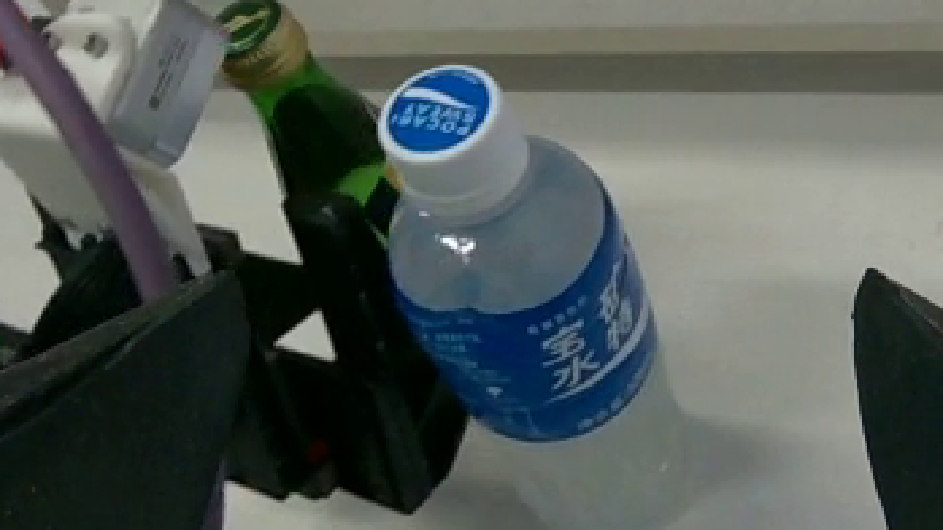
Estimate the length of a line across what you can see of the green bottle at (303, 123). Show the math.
True span ≈ 3.2 cm
Endpoints: (269, 141), (358, 96)
Span in pixels = √((358 - 269)² + (141 - 96)²) = 100 px
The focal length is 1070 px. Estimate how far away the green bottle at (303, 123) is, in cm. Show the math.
Depth = focal length · true span / span in pixels = 1070 · 3.2 / 100 = 34.2 cm
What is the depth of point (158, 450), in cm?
12.1
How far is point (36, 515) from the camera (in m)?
0.095
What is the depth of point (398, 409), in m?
0.299
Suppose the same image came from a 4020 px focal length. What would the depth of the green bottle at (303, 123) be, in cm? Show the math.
Depth = focal length · true span / span in pixels = 4020 · 3.2 / 100 = 128.6 cm
